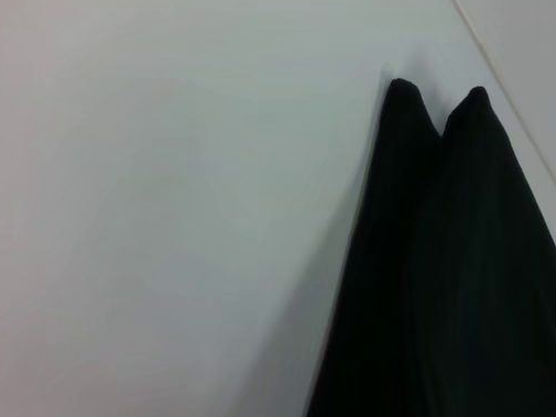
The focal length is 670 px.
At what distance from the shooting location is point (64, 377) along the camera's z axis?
0.449 feet

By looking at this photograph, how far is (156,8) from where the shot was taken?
0.569 ft

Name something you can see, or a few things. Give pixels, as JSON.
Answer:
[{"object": "shirt", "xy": [457, 313]}]

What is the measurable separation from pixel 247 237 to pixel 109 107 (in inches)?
2.12

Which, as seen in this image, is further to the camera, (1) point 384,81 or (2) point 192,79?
(1) point 384,81

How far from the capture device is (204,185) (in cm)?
17.7

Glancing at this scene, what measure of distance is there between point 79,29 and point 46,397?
82 mm

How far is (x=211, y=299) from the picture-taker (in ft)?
0.566

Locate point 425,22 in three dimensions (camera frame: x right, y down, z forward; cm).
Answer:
(6.4, -8.1, 29.7)

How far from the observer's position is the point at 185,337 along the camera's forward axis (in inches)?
6.46

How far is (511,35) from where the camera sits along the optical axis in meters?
0.374

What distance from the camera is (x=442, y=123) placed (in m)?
0.298

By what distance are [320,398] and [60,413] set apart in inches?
3.54

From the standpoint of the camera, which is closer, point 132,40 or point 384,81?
point 132,40

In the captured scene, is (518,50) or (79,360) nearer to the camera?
(79,360)

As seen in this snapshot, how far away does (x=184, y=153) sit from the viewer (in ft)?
0.569

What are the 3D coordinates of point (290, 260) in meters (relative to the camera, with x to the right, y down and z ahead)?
(0.004, 0.015, 0.200)
